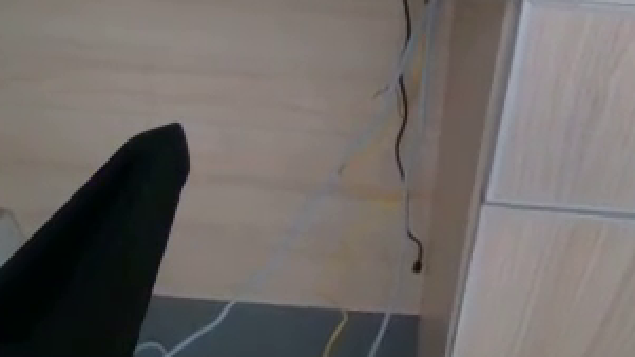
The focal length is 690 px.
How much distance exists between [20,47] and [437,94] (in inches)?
22.12

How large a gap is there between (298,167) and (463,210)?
0.62 metres

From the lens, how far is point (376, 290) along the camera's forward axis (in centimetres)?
122.9

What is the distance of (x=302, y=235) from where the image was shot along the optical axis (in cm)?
116.0

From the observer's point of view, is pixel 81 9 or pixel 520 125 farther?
pixel 81 9

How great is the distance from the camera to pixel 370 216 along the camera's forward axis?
3.602 feet

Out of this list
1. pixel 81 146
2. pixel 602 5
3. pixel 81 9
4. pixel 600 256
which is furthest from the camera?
pixel 81 146

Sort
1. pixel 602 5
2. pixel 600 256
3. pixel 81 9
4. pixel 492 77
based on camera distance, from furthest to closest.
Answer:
1. pixel 81 9
2. pixel 600 256
3. pixel 492 77
4. pixel 602 5

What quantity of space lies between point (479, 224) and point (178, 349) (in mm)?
963

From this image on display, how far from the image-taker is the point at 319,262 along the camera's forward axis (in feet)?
3.95

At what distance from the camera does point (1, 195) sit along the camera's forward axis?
1.20m

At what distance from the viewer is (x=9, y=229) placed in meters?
1.23

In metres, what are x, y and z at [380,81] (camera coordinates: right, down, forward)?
(0.088, -0.128, 0.918)

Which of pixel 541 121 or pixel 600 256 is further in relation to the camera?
pixel 600 256

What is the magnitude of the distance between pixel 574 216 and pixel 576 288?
0.07 m

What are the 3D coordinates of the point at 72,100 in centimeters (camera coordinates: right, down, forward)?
(-33.9, -11.0, 103.4)

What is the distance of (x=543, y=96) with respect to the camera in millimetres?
338

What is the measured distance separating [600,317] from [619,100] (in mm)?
183

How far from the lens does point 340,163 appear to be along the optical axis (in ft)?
3.38

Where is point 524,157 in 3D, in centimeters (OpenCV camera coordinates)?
(11.4, -1.1, 36.7)

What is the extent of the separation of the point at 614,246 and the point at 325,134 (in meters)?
0.63

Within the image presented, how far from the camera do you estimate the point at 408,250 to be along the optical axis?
3.744 feet

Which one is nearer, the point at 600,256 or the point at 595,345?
the point at 600,256
